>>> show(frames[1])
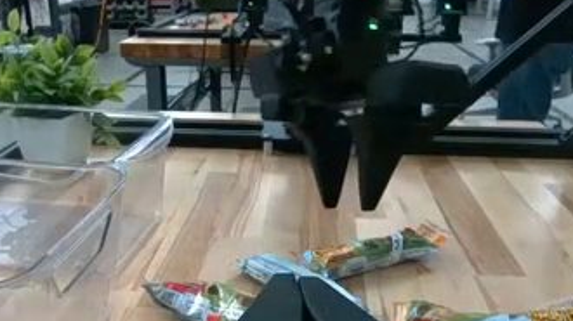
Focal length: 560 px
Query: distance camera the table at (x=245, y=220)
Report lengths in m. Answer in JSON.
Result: {"estimate_m": 0.549}
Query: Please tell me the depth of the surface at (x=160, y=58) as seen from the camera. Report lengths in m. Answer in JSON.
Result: {"estimate_m": 1.518}
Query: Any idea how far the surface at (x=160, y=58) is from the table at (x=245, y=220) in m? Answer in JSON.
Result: {"estimate_m": 1.067}
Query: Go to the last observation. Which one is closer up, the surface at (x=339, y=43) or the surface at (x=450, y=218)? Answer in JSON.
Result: {"estimate": "surface at (x=339, y=43)"}
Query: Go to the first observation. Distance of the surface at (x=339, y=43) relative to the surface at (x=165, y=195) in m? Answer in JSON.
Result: {"estimate_m": 0.286}
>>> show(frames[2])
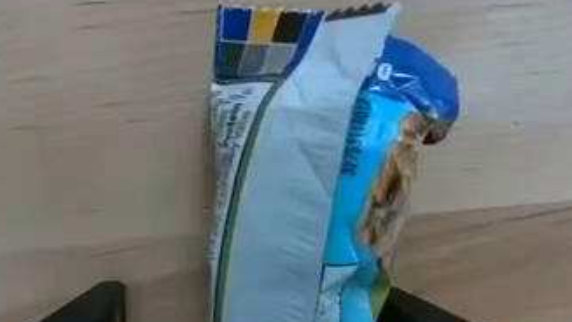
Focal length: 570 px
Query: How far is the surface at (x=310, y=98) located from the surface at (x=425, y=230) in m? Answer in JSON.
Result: {"estimate_m": 0.042}
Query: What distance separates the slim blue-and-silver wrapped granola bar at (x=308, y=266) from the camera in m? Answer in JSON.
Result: {"estimate_m": 0.073}
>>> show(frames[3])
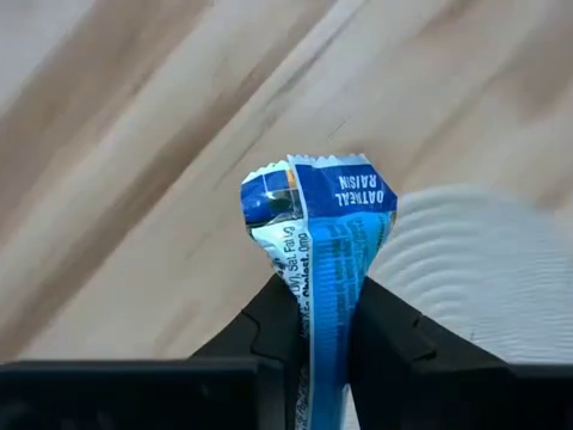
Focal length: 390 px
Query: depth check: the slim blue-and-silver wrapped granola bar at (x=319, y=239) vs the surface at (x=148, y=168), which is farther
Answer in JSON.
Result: {"estimate": "surface at (x=148, y=168)"}
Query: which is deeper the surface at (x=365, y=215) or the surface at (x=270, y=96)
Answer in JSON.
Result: {"estimate": "surface at (x=270, y=96)"}
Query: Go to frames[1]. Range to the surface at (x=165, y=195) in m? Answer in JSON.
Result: {"estimate_m": 0.609}
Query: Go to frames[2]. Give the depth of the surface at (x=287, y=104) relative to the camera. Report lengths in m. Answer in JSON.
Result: {"estimate_m": 0.070}
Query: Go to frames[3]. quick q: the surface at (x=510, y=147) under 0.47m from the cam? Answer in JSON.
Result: {"estimate": true}
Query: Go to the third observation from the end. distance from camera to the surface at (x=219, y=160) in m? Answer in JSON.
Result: {"estimate_m": 0.718}
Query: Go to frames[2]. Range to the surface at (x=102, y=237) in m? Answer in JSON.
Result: {"estimate_m": 0.090}
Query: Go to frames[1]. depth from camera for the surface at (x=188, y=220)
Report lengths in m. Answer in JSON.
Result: {"estimate_m": 0.546}
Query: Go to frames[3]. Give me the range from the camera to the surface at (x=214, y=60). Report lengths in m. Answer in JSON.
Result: {"estimate_m": 0.197}
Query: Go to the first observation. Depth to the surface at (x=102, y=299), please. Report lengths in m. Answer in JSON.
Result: {"estimate_m": 0.408}
